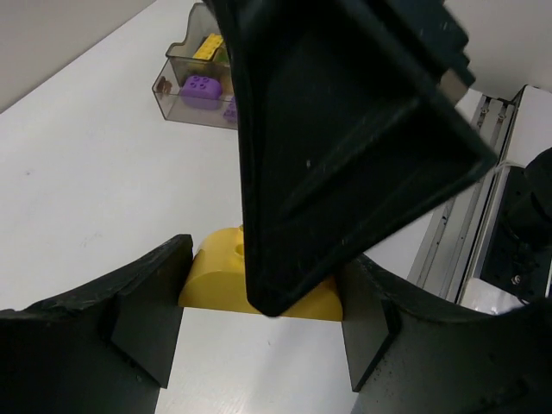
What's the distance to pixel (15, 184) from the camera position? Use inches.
19.6 in
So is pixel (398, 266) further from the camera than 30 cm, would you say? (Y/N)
Y
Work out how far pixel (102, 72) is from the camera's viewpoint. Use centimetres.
62.8 cm
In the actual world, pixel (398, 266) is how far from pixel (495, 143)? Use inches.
12.0 in
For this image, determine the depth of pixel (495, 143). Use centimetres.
56.0 cm
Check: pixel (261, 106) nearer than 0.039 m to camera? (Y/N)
N
